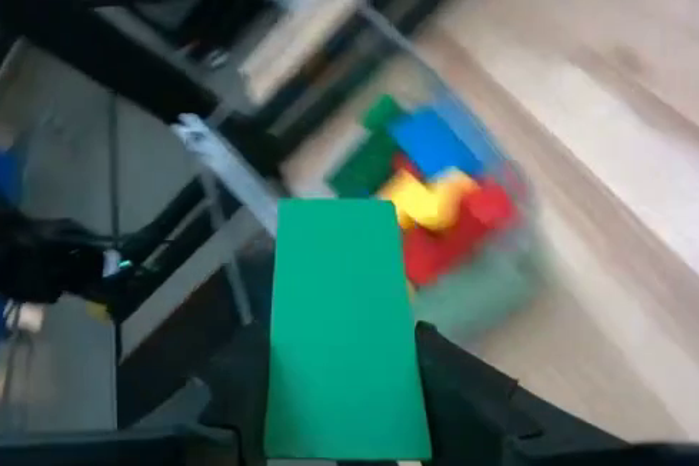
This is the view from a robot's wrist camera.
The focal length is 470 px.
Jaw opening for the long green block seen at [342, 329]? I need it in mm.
28 mm.

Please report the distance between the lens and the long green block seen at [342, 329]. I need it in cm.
9.2 cm.

